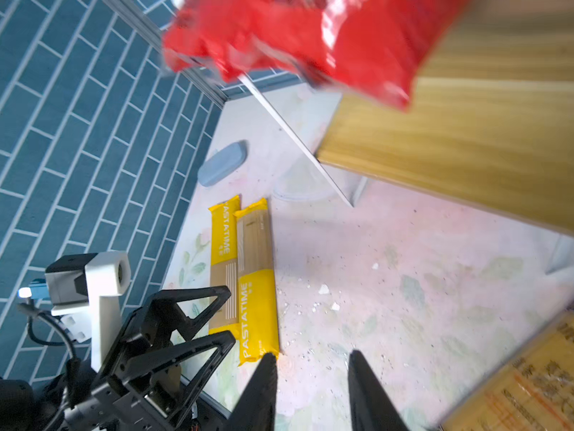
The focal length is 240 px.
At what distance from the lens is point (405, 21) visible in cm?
6.5

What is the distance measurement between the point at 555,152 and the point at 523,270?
17.7cm

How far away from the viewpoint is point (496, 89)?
224 millimetres

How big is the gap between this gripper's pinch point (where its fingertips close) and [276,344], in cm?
38.2

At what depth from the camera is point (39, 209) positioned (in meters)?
0.547

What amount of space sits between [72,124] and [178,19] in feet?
1.926

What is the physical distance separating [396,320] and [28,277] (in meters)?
0.714

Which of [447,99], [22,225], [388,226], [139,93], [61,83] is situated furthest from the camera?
[139,93]

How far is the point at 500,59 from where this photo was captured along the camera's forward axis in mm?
231

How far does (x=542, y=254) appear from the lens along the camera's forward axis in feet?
0.920

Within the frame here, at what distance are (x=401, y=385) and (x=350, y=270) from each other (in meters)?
0.170

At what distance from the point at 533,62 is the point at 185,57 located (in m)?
0.301

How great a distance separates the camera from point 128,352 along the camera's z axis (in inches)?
8.29

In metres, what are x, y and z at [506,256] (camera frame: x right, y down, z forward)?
(0.297, 0.052, 0.300)

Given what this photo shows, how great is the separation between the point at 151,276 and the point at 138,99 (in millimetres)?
447

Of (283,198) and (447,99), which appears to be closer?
(447,99)

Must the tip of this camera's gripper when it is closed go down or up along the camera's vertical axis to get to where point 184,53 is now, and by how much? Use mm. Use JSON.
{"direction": "up", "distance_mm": 140}

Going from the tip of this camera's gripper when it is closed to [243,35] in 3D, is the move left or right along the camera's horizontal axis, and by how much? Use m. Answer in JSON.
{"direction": "left", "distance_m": 0.026}

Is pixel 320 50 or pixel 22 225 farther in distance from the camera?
pixel 22 225

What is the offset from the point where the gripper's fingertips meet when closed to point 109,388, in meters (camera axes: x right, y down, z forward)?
(-0.130, 0.058, 0.084)

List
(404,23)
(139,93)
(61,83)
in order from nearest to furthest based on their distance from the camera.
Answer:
(404,23) < (61,83) < (139,93)

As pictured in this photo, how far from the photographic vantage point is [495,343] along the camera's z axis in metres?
0.280

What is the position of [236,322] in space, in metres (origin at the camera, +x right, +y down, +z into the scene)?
(-0.098, 0.201, 0.491)

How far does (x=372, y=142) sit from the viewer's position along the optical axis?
0.281m

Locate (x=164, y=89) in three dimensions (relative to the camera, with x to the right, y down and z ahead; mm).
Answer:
(-338, -329, 729)

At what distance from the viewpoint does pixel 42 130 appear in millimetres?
547
